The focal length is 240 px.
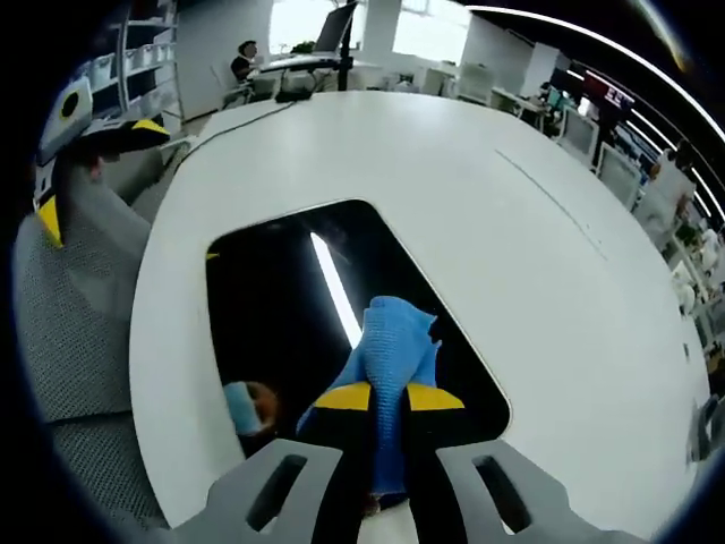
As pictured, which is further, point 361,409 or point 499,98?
point 499,98

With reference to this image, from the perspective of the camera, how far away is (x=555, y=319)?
0.171 meters

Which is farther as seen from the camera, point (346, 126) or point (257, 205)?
point (346, 126)

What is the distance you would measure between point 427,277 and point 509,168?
317 mm

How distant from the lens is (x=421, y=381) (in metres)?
0.106

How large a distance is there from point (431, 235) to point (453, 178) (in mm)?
123

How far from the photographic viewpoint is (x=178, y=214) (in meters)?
0.191

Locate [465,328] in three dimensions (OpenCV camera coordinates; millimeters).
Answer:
(60, 34, 157)

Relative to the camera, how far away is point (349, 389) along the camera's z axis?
3.61 inches

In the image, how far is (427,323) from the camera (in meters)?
0.129

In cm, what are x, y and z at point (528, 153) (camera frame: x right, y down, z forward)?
(36.2, -30.3, 43.8)

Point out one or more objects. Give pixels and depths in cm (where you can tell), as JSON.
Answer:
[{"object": "blue cleaning cloth", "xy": [393, 340], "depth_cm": 11.1}, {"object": "dark rectangular mirror", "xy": [283, 295]}]

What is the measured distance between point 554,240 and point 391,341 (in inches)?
10.25

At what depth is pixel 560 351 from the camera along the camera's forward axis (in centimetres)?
15.2

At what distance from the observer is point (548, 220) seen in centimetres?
26.4

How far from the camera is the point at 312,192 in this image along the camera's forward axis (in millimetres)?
224

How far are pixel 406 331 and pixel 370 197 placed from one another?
0.155 meters

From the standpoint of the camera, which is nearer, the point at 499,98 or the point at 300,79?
the point at 300,79
